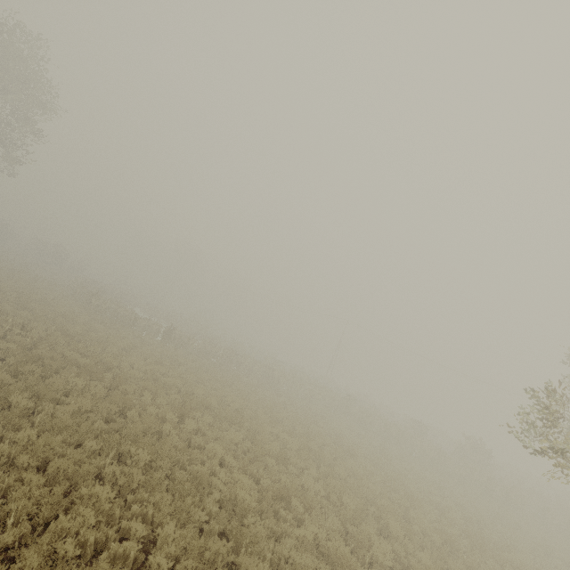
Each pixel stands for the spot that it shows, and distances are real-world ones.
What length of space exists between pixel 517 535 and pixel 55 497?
69.8 ft

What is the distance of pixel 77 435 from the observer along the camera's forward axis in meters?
7.64

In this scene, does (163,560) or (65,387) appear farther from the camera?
(65,387)

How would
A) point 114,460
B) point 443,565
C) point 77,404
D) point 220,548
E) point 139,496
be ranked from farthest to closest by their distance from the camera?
point 443,565 → point 77,404 → point 114,460 → point 139,496 → point 220,548

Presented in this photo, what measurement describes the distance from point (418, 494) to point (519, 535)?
6.59m

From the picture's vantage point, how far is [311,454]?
44.7ft

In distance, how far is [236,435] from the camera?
37.3ft

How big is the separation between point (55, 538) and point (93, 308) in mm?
23132

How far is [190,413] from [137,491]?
5238 mm

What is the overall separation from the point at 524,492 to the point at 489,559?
64.3 ft

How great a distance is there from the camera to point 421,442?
24.5m

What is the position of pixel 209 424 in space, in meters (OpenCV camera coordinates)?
(-3.34, 6.18, 12.63)

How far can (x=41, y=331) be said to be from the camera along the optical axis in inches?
530

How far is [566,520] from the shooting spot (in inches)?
795

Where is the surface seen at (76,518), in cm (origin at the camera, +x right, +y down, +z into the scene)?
(-388, 434, 529)

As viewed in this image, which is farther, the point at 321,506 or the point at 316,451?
the point at 316,451

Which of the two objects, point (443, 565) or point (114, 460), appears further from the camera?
point (443, 565)

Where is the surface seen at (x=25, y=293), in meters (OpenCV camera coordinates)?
(-18.19, 0.59, 19.97)

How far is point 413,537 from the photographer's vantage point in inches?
385

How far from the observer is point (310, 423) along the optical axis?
19.2 m

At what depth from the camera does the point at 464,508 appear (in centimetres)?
1622

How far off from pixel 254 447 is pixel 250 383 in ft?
42.3

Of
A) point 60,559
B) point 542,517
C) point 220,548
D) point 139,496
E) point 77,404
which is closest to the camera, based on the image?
point 60,559
